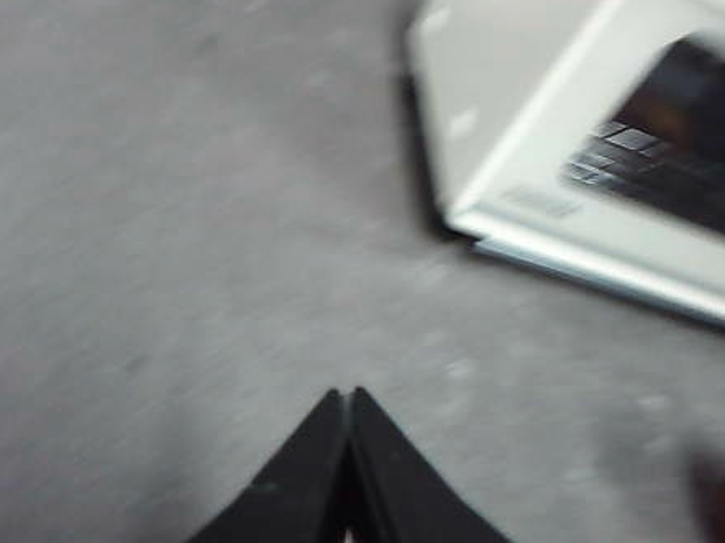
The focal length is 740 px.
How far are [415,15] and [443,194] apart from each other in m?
0.325

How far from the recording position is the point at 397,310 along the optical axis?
1.212 feet

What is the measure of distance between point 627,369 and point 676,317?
0.288 feet

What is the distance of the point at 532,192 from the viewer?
0.382 m

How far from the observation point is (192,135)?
396 millimetres

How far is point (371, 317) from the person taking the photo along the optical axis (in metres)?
0.358

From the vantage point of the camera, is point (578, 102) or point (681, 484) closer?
point (578, 102)

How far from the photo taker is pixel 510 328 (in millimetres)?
401

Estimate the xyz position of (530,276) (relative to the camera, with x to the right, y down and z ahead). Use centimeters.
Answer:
(10.0, 0.3, 44.6)

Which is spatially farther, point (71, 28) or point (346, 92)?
point (346, 92)

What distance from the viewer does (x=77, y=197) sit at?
0.327 m

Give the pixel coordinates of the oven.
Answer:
(665, 114)

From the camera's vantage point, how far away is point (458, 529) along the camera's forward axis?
0.260 feet

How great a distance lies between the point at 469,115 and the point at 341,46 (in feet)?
0.644

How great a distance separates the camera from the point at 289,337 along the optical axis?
1.070 ft

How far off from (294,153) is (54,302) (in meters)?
0.180

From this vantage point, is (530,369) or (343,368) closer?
(343,368)

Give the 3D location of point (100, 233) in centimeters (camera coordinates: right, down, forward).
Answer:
(-11.2, -1.6, 31.9)
